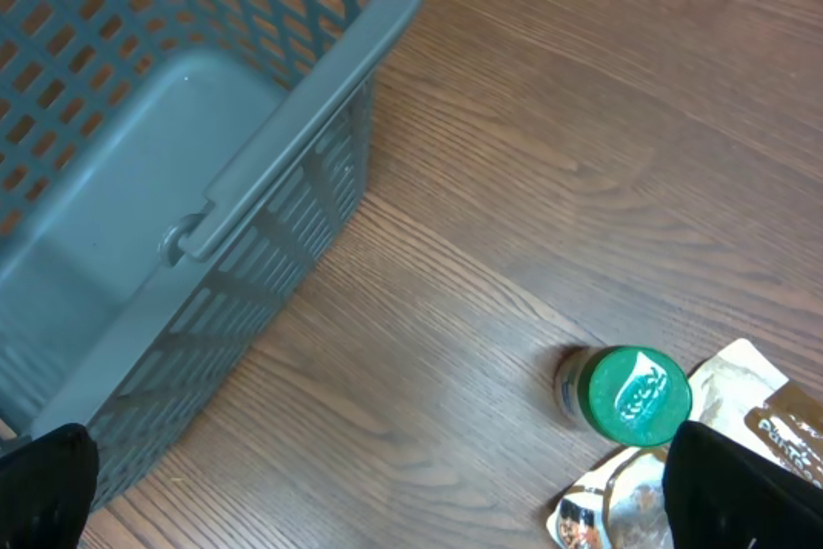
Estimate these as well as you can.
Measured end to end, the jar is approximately 3.6 in.
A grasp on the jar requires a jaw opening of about 2.5 in.
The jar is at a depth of 12.6 in.
